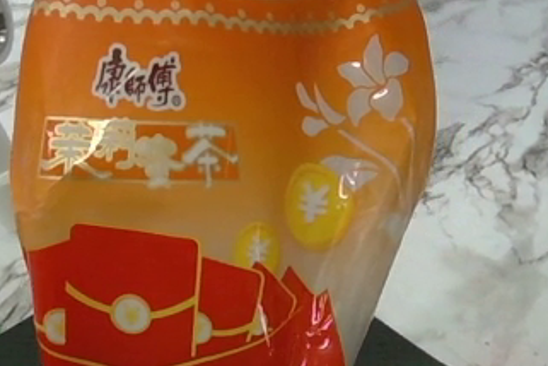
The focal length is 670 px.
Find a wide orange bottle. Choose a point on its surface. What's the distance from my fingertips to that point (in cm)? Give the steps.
Where the fingertips would meet: pixel (214, 264), depth ≈ 14.9 cm
Wide orange bottle: pixel (226, 118), depth ≈ 7.4 cm
Forward = object depth - fingertip depth = 7.4 - 14.9 = -7.5 cm
Right of the fingertips ≈ 0.5 cm
Down from the fingertips ≈ -2.5 cm
Total distance = sqrt(forward^2 + right^2 + down^2) = sqrt((-7.5)^2 + 0.5^2 + (-2.5)^2) = 7.9 cm
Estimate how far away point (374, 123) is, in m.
0.083
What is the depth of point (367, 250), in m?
0.080
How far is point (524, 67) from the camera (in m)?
0.455
